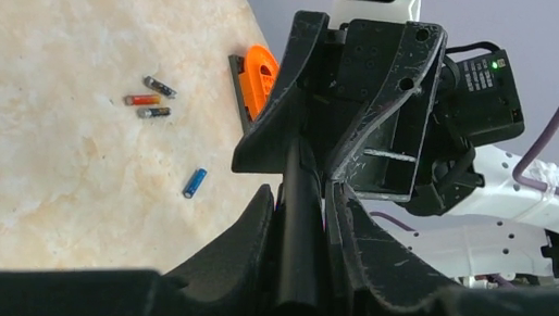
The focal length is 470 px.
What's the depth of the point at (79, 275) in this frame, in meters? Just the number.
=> 0.040
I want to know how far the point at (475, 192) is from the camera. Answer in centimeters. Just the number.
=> 39.9
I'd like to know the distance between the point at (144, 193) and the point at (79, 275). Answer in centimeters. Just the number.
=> 46.4
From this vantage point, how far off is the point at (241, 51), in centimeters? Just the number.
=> 72.2
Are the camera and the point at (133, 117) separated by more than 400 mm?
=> Yes
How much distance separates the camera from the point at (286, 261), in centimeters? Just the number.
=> 9.9
